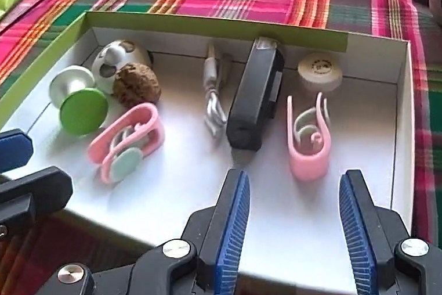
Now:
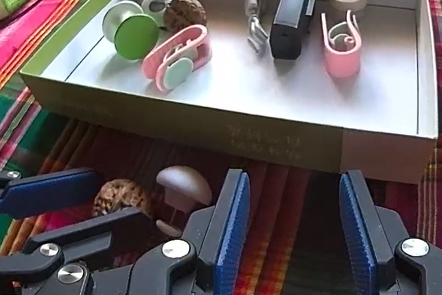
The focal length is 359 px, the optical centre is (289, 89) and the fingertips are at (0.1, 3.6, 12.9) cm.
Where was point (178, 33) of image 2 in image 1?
[127, 113]
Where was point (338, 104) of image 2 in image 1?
[300, 212]
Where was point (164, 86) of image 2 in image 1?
[110, 178]
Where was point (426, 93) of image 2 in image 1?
[401, 198]
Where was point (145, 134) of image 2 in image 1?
[91, 234]
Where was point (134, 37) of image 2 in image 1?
[80, 113]
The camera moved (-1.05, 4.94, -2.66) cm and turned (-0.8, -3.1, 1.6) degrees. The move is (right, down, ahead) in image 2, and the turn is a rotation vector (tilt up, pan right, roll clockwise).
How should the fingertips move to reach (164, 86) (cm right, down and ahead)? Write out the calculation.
Match in image 1: (110, 178)
Lens distortion: too large to triangulate
Estimated depth ≈ 20.1 cm
Right of the camera ≈ -7.3 cm
Down from the camera ≈ -0.2 cm
From the fingertips = (right, down, depth) − fingertips = (-7.3, -0.2, 20.1) − (0.1, 3.6, 12.9) = (-7.4, -3.8, 7.2) cm
Between the fingers? no
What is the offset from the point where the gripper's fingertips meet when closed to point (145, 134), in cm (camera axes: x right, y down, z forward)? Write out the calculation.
Match in image 1: (91, 234)
Lens distortion: too large to triangulate
Estimated depth ≈ 18.0 cm
Right of the camera ≈ -7.7 cm
Down from the camera ≈ 2.4 cm
From the fingertips = (right, down, depth) − fingertips = (-7.7, 2.4, 18.0) − (0.1, 3.6, 12.9) = (-7.8, -1.2, 5.1) cm
Between the fingers? no
